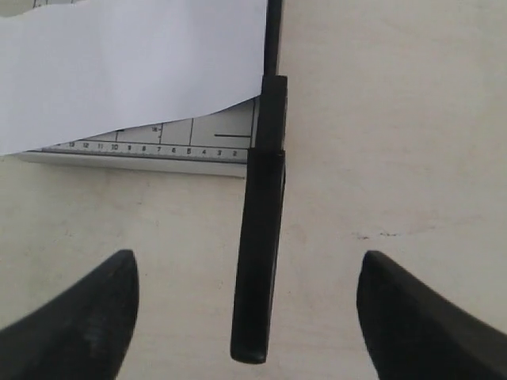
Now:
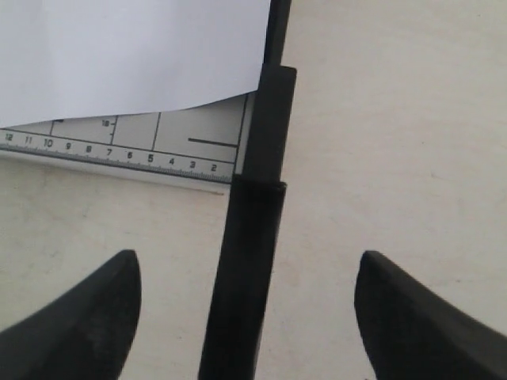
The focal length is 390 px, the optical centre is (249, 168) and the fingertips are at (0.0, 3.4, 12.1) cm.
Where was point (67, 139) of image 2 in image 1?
[128, 143]
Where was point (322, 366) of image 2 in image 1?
[330, 301]
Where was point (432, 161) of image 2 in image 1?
[404, 138]
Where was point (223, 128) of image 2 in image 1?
[239, 125]
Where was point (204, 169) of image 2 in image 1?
[228, 155]
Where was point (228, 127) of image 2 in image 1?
[243, 124]
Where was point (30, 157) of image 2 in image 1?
[101, 158]
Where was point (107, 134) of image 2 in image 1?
[156, 137]
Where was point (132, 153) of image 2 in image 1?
[175, 148]
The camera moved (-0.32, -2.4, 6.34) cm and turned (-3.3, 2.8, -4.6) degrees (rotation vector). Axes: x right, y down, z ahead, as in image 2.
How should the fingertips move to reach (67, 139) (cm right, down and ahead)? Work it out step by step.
Same point in image 1: (128, 143)
Lens distortion: small
Without the rotation = (128, 143) rotated by (3.3, -2.8, 4.6) degrees = (109, 109)
Shift in x = 109 − 67 = 42 px
Pixels from centre = 109 − 249 = -140 px
Depth = (focal length × move right − pixels from centre × move ahead) / shift = (390 × (-0.32) − (-140) × 6.34) / 42 = (-124.8 − (-887.6)) / 42 = 762.8 / 42 = 18.2 cm
Right of the camera = (x − centre x) × depth / focal length = (67 − 249) × 18.2 / 390 = -8.5 cm
Down from the camera = (y − centre y) × depth / focal length = (139 − 168) × 18.2 / 390 = -1.4 cm
From the fingertips = (right, down, depth) − fingertips = (-8.5, -1.4, 18.2) − (0.0, 3.4, 12.1) = (-8.5, -4.8, 6.1) cm
Between the fingers? no
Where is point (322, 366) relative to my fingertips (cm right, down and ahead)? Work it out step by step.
Same point in image 1: (330, 301)
Lens distortion: small
Without the rotation = (330, 301) rotated by (3.3, -2.8, 4.6) degrees = (299, 281)
Shift in y = 281 − 366 = -85 px
Pixels from centre = 281 − 168 = 113 px
Depth = (focal length × move down − pixels from centre × move ahead) / shift = (390 × (-2.4) − 113 × 6.34) / (-85) = (-936 − 716.42) / (-85) = -1652.42 / (-85) = 19.4 cm
Right of the camera ≈ 3.6 cm
Down from the camera ≈ 9.7 cm
From the fingertips = (right, down, depth) − fingertips = (3.6, 9.7, 19.4) − (0.0, 3.4, 12.1) = (3.6, 6.3, 7.3) cm
Between the fingers? no
